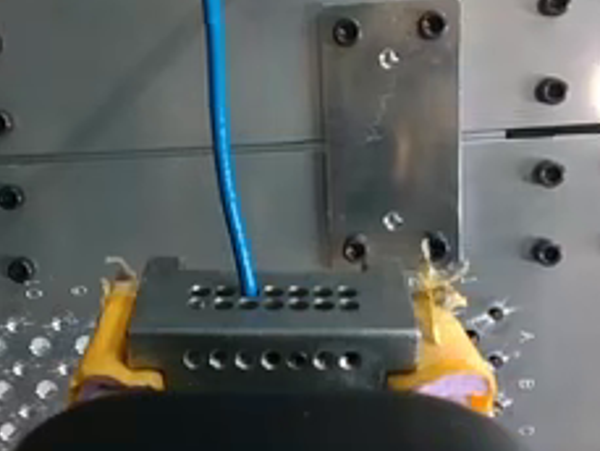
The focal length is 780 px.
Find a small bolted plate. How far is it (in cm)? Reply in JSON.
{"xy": [391, 124], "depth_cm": 29.8}
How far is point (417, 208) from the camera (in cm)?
30.5
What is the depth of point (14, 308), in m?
0.34
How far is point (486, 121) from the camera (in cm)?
29.6
